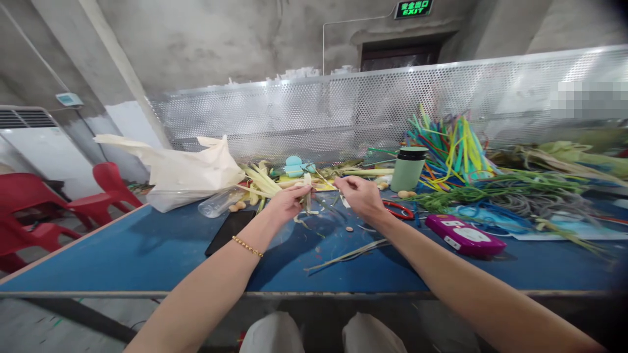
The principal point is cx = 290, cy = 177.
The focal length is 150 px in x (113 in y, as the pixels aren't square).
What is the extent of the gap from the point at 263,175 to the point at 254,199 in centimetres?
10.7

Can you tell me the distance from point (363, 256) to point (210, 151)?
1.389ft

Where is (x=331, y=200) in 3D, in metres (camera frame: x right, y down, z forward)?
(0.131, 0.097, 0.486)

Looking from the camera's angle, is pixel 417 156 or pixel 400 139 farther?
pixel 400 139

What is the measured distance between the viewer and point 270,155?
88.7 cm

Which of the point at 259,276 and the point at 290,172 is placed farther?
the point at 290,172

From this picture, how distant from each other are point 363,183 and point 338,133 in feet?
1.927

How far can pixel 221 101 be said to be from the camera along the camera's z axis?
0.626 meters

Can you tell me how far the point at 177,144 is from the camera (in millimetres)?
724

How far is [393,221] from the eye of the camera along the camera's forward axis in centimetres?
23.9

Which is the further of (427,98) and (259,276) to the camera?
(427,98)

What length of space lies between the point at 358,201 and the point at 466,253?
218mm

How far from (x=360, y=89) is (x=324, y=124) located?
0.731 feet

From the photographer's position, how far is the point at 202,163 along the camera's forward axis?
36.1 centimetres

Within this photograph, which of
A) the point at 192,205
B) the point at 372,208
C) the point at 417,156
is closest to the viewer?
the point at 372,208

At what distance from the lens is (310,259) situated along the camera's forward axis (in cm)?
27.6

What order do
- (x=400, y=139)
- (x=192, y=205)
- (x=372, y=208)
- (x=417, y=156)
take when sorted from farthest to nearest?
(x=400, y=139) > (x=192, y=205) > (x=417, y=156) > (x=372, y=208)

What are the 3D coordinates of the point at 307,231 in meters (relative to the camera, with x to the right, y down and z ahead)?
(0.039, 0.164, 0.351)

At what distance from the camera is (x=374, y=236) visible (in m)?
0.324

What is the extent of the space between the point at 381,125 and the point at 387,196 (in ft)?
1.429

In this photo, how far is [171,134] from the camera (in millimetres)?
697

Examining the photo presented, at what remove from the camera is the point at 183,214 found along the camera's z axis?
493 millimetres

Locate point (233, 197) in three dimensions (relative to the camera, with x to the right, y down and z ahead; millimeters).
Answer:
(-202, 94, 549)
